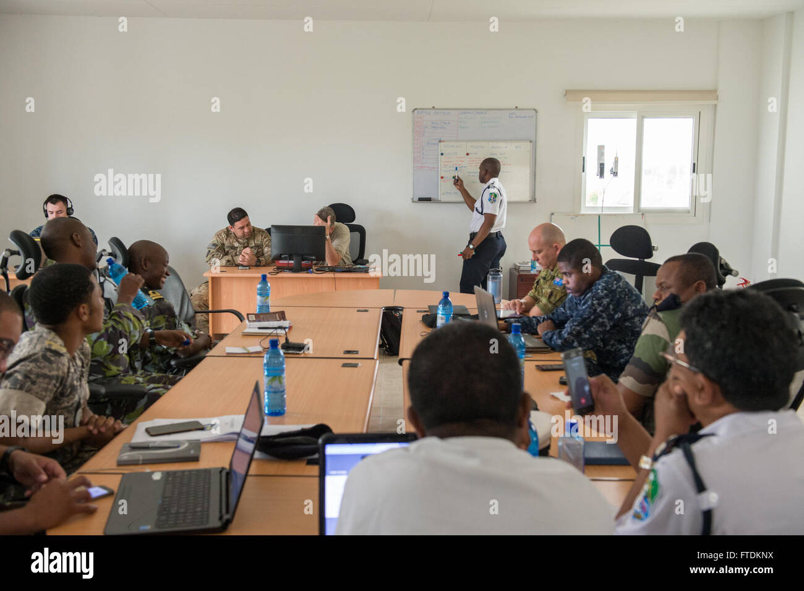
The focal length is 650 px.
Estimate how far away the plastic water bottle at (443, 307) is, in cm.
344.9
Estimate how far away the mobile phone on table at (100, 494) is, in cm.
150.8
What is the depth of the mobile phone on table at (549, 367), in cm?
256.8
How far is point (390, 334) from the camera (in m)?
4.58
